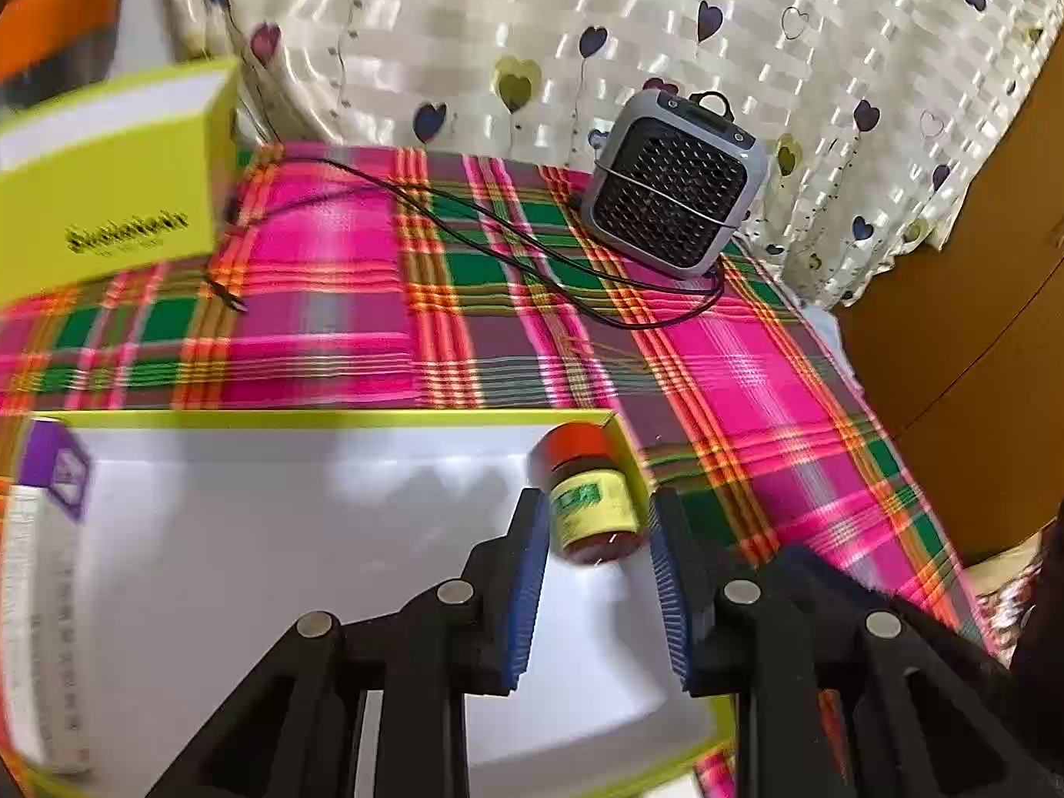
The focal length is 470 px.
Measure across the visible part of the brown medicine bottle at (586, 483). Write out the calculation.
True span ~ 6.1 cm
Edge pixels: (573, 422), (604, 562)
Span in pixels = sqrt((604 - 573)**2 + (562 - 422)**2) = 143 px
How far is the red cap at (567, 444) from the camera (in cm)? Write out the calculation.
True span ~ 3.0 cm
Edge pixels: (538, 451), (606, 436)
Span in pixels = sqrt((606 - 538)**2 + (451 - 436)**2) = 70 px
Distance = focal length * true span / span in pixels = 470 * 3.0 / 70 = 20.1 cm
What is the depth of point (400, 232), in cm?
29.5
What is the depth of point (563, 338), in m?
0.28
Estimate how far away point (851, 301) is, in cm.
97.6
